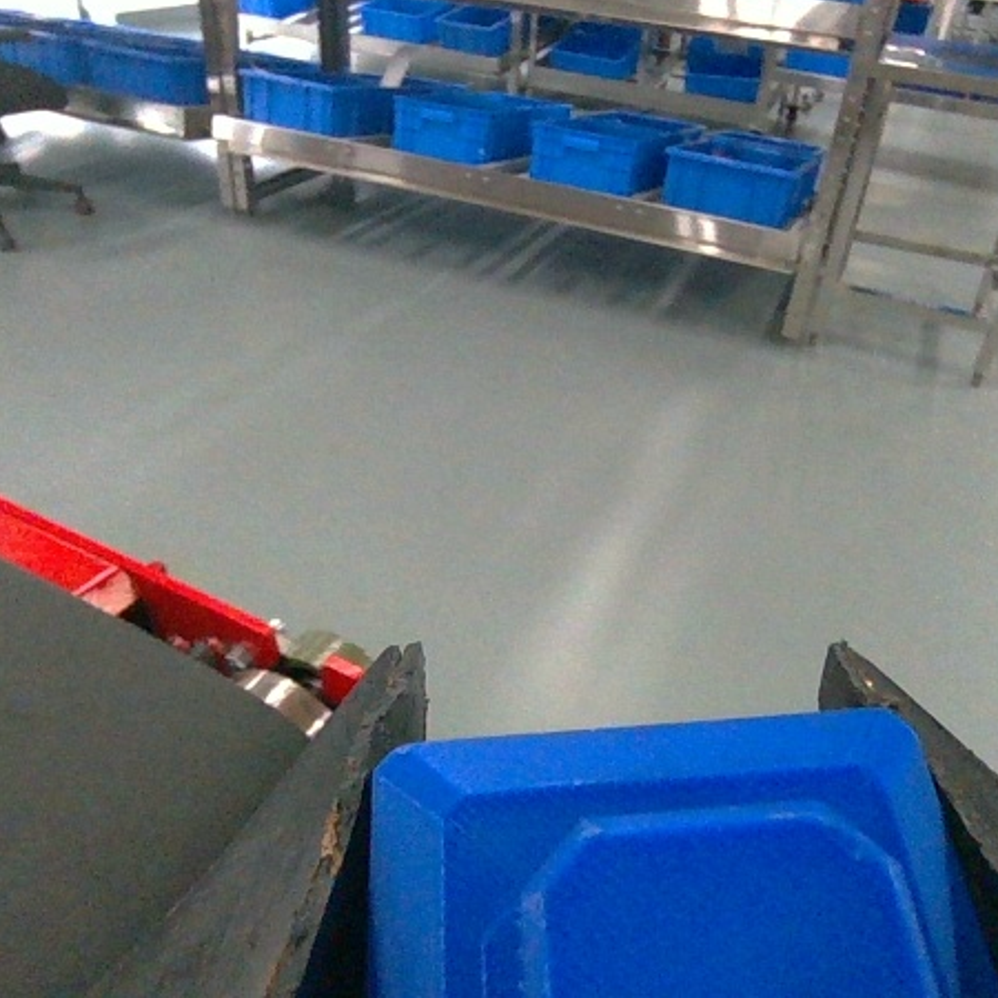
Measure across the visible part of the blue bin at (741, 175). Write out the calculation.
True size ≈ 40.4 cm
Edges: (668, 162), (812, 189)
Size in pixels = √((812 - 668)² + (189 - 162)²) = 147 px
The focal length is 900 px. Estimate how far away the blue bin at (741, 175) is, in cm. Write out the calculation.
Depth = focal length · true size / size in pixels = 900 · 40.4 / 147 = 247.3 cm
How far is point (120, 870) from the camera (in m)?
0.364
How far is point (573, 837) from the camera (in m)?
0.063
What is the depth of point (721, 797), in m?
0.066
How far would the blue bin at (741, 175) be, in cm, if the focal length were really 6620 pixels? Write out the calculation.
Depth = focal length · true size / size in pixels = 6620 · 40.4 / 147 = 1819.4 cm
